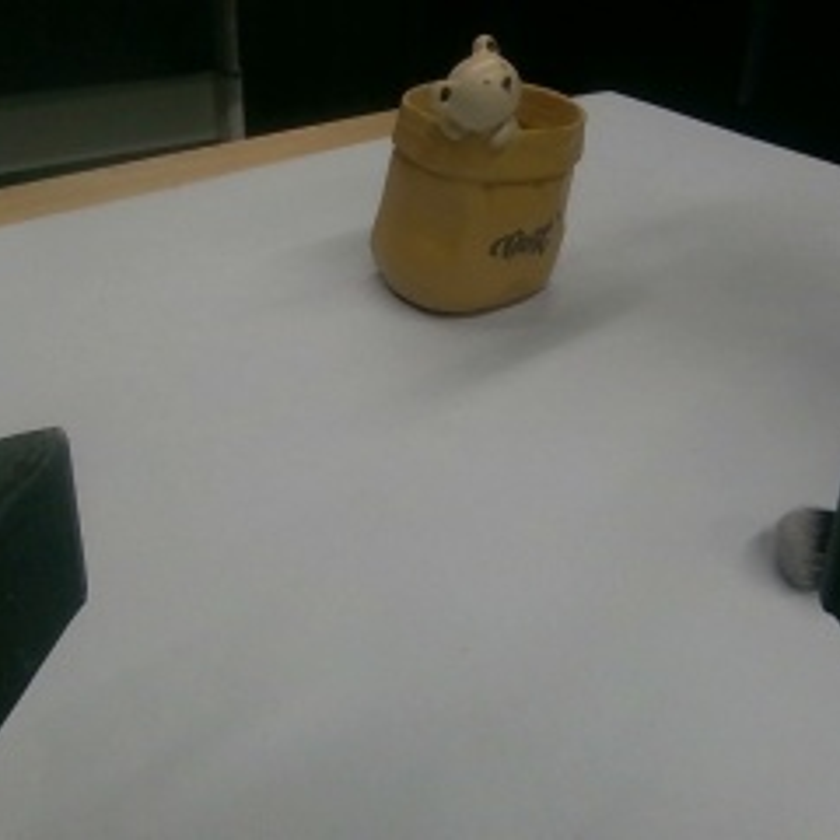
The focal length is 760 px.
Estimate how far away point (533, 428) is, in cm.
27.0
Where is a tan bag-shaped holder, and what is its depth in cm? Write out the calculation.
Pixel: (470, 218)
Edge pixels: (387, 178), (562, 214)
Size in pixels = sqrt((562 - 387)^2 + (214 - 178)^2) = 179 px
Actual size ≈ 7.3 cm
Depth = focal length * actual size / size in pixels = 760 * 7.3 / 179 = 31.0 cm
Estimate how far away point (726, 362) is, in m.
0.31
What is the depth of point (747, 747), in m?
0.18
